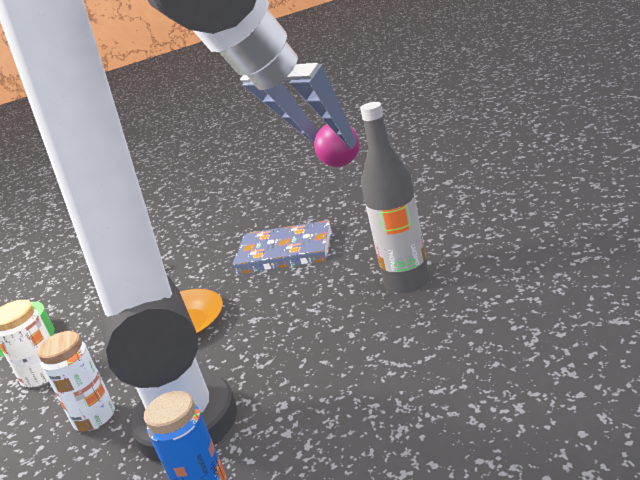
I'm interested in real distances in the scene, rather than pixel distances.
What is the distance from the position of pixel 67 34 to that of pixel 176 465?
46.8 centimetres

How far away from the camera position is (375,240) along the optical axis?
43.71 inches

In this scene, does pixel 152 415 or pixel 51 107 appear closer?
pixel 51 107

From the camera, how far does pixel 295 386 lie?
3.244 ft

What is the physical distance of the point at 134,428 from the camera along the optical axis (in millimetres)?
934

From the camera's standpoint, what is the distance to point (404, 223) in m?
1.074

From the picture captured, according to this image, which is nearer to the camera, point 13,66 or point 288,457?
point 288,457

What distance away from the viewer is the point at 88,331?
125.5cm

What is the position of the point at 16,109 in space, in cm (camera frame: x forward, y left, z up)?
(307.5, 131.3, 56.5)

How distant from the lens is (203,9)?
0.693 m

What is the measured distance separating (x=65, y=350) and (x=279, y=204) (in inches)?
27.02

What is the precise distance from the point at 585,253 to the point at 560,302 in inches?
5.34

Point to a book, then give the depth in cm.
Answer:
(283,247), 131.6 cm

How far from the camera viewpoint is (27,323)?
109.5cm

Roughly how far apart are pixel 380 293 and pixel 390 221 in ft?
0.449

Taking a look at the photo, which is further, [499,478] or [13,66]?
[13,66]

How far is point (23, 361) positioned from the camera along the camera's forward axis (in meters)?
1.107

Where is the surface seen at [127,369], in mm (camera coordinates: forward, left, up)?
(841, 228, -153)
